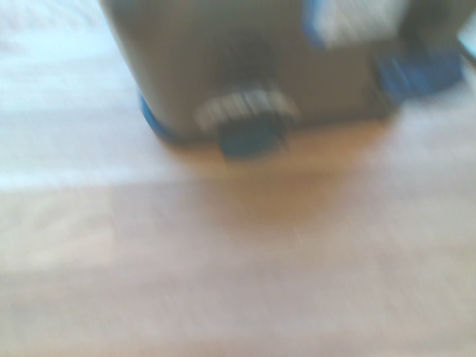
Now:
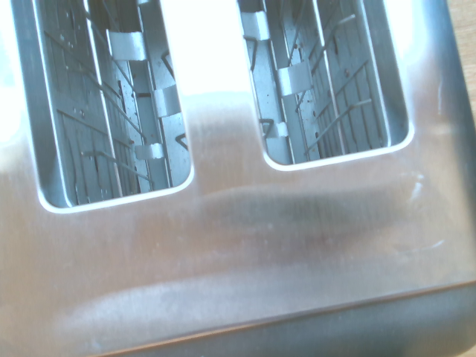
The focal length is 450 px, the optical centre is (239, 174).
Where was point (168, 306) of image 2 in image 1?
out of view
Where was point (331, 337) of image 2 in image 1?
out of view
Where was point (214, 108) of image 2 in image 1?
out of view
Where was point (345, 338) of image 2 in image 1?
out of view
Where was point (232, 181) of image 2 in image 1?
out of view
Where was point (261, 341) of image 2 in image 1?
out of view
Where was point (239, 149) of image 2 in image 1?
out of view
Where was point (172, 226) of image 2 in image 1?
out of view
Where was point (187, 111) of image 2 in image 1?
out of view
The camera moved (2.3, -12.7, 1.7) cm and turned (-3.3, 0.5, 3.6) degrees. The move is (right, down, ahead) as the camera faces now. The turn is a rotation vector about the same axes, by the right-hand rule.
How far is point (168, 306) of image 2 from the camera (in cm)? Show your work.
Match in image 1: out of view, so can't triangulate
Depth ≈ 11.2 cm
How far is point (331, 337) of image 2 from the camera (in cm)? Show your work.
Match in image 1: out of view, so can't triangulate
Depth ≈ 11.5 cm
